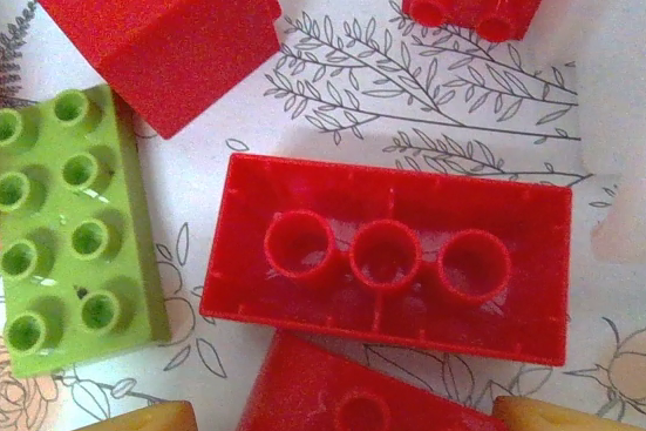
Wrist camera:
Question: How far does the green lego lie from the point of view of this shot?
Answer: 9.9 centimeters

Question: open gripper how much for the green lego?
Answer: 3.2 centimeters

